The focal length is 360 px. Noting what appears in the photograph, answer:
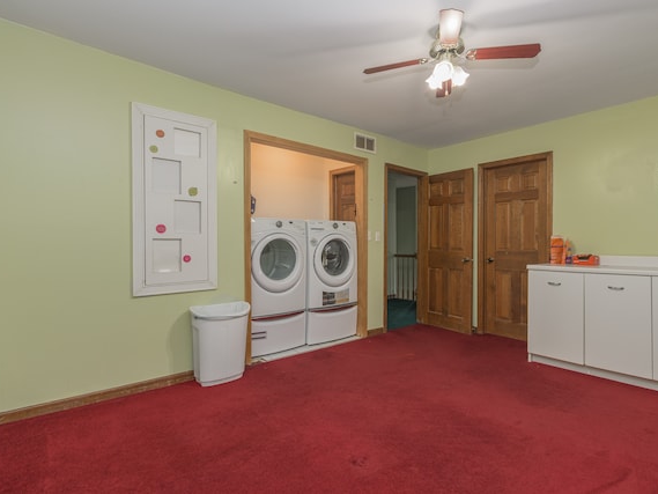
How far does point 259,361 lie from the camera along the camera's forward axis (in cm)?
308

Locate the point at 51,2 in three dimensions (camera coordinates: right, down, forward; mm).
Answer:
(-1422, -1252, 1892)

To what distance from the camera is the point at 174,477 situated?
1.59m

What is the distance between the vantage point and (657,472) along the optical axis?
1551 millimetres

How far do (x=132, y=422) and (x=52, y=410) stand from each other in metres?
0.55

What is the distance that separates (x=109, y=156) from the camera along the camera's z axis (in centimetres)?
239

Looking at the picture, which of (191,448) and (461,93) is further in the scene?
(461,93)

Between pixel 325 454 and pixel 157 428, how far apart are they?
0.96 metres

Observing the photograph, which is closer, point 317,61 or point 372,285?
point 317,61

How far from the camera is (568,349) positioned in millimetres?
2817

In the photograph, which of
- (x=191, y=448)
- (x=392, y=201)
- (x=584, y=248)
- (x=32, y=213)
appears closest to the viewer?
(x=191, y=448)

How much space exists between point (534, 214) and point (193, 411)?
351 cm

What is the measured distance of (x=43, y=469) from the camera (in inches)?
65.7

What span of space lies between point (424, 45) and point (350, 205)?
252 cm

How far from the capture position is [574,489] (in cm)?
145

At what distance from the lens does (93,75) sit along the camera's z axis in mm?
2329

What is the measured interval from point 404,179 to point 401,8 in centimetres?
463

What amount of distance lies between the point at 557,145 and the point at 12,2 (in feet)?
13.6

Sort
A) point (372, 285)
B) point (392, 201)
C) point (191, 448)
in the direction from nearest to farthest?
point (191, 448) → point (372, 285) → point (392, 201)

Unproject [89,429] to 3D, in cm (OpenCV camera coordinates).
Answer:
(-130, 100, 200)

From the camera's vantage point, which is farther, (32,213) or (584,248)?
(584,248)

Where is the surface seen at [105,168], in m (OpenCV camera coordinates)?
(-1.44, -0.51, 2.38)

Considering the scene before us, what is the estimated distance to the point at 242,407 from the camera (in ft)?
7.40
